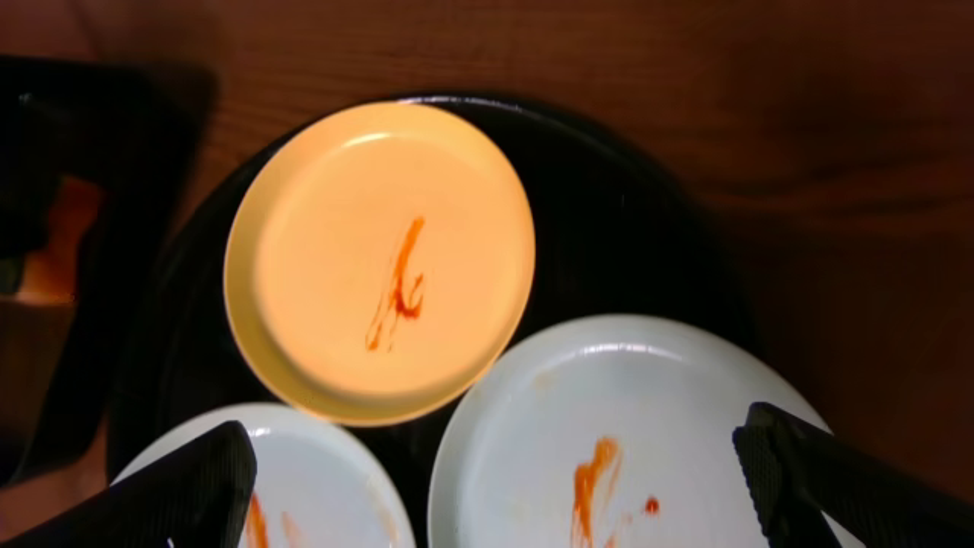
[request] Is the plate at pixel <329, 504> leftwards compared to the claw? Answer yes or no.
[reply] yes
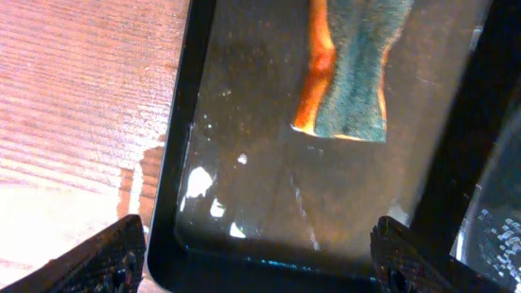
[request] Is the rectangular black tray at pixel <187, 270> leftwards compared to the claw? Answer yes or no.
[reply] yes
